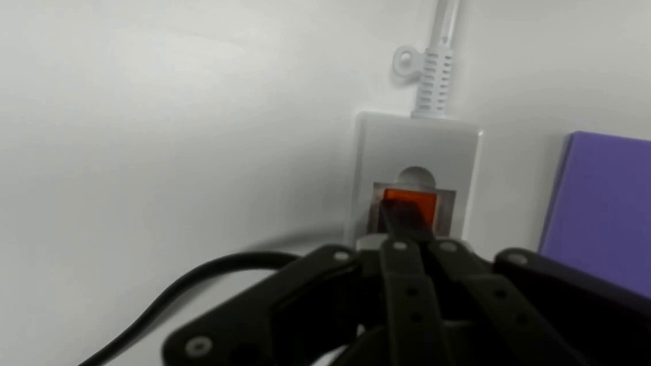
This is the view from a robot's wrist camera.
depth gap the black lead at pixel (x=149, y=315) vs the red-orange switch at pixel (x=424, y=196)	53 millimetres.
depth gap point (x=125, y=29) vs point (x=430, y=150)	32 millimetres.
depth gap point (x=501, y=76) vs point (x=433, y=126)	32 millimetres.
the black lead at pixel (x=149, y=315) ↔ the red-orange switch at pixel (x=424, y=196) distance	152 millimetres.
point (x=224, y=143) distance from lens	202 millimetres.
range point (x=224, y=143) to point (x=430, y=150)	97 millimetres.
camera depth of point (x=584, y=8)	185 millimetres.
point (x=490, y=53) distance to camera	190 millimetres.
